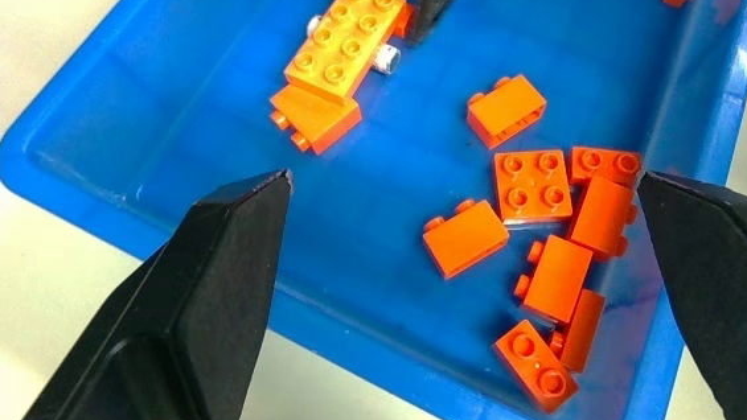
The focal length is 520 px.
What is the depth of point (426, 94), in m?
0.237
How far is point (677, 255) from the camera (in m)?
0.088
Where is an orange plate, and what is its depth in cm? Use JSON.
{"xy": [466, 239], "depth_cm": 19.9}
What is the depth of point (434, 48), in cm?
24.6
